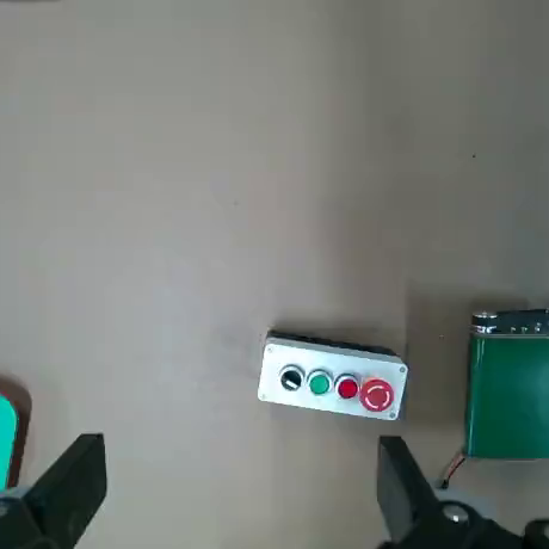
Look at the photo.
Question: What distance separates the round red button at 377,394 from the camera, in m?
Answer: about 0.527 m

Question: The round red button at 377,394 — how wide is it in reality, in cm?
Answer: about 3.8 cm

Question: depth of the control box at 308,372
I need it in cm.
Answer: about 54.5 cm

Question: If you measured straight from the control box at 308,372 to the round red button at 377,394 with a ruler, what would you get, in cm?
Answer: about 8.2 cm

